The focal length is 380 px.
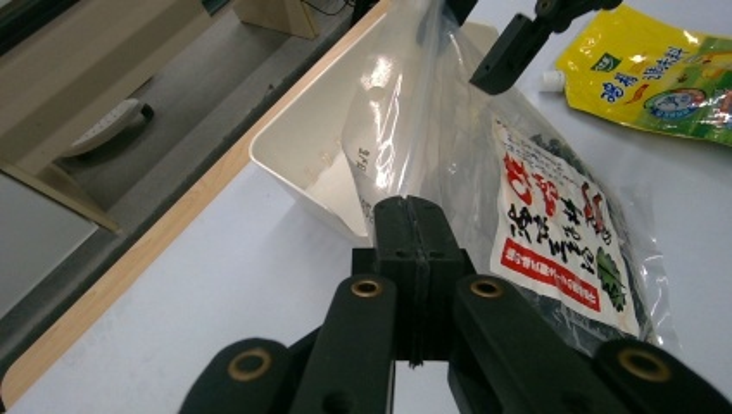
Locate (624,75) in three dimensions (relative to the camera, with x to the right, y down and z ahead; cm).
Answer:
(26.1, -13.4, 37.6)

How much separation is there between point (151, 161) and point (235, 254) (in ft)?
4.573

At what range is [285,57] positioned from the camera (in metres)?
1.674

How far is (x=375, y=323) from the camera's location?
0.063m

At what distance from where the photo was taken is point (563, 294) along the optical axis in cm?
17.9

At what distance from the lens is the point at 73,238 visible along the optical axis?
126.8 centimetres

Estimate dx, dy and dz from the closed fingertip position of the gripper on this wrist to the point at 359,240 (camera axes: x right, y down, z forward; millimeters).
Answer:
(-15, 21, 204)

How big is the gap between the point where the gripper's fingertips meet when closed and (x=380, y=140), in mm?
63

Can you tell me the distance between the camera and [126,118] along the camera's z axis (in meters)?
1.623

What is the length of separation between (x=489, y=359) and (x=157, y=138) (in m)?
1.832

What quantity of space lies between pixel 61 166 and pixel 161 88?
1.854ft

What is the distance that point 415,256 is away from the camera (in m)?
0.083

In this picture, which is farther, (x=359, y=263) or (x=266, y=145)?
(x=266, y=145)

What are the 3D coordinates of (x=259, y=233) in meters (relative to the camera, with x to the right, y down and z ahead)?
(-0.115, 0.029, 0.402)

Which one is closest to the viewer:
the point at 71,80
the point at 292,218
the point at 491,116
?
the point at 491,116

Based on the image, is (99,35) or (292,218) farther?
(99,35)

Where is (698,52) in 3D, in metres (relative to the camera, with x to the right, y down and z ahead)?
(0.321, -0.150, 0.361)

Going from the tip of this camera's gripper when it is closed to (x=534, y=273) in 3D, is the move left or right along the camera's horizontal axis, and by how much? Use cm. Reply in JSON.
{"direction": "right", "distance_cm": 6.8}

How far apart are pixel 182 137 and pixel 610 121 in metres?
1.593

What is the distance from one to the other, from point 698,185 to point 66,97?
145.5 cm

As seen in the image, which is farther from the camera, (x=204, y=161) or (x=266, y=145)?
(x=204, y=161)

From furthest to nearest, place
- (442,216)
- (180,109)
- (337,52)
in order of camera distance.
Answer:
(180,109)
(337,52)
(442,216)

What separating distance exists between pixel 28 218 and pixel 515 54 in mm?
1465

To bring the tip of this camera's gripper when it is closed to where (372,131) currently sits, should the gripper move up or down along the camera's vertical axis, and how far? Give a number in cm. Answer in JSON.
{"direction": "up", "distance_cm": 4.1}

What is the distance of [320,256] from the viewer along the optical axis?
367mm

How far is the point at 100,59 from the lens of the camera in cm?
113.3

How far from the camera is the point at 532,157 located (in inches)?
8.11
